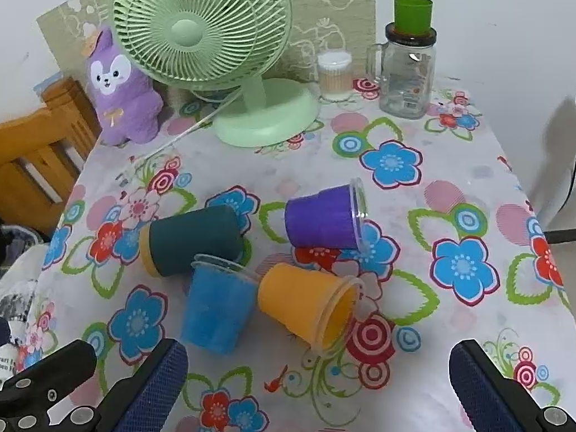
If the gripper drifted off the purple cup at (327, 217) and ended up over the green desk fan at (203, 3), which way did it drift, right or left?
left

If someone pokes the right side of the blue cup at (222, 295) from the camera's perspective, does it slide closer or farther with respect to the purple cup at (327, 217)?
farther

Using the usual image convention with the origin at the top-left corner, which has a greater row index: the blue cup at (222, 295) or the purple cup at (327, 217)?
the blue cup

